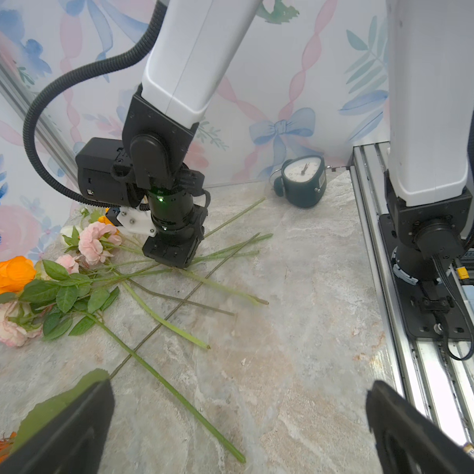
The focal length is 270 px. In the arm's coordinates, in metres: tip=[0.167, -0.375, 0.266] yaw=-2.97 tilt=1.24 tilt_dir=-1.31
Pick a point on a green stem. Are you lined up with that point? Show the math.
Green stem: at (233, 450)
Where the gripper would land, going straight down: (304, 468)
Error right in the image ≈ -0.076 m
Error up in the image ≈ 0.017 m
Image right, in the arm's axes = (cos(yaw), sin(yaw)) = (cos(-2.97), sin(-2.97)) = (-0.985, -0.171)
Image up, in the arm's axes = (-sin(yaw), cos(yaw)) = (0.171, -0.985)
Move = error right · image right + error up · image up = -0.076 · (-0.985, -0.171) + 0.017 · (0.171, -0.985) = (0.078, -0.004) m
Goal = tip + move = (0.167, -0.375) + (0.078, -0.004) = (0.245, -0.379) m
Distance to move = √(0.078² + (-0.004)²) = 0.078 m
Lined up (within 0.02 m)? 0.078 ≥ 0.02, so no
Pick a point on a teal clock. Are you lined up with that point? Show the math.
Teal clock: at (298, 180)
Where the gripper would land, going straight down: (304, 468)
Error right in the image ≈ 0.059 m (as if seen from straight overhead; perspective puts the point's pixel left of the landing spot)
Error up in the image ≈ 0.375 m
Image right, in the arm's axes = (cos(yaw), sin(yaw)) = (cos(-2.97), sin(-2.97)) = (-0.985, -0.171)
Image up, in the arm's axes = (-sin(yaw), cos(yaw)) = (0.171, -0.985)
Move = error right · image right + error up · image up = 0.059 · (-0.985, -0.171) + 0.375 · (0.171, -0.985) = (0.006, -0.379) m
Goal = tip + move = (0.167, -0.375) + (0.006, -0.379) = (0.173, -0.754) m
Distance to move = √(0.006² + (-0.379)²) = 0.379 m
Lined up (within 0.02 m)? 0.379 ≥ 0.02, so no
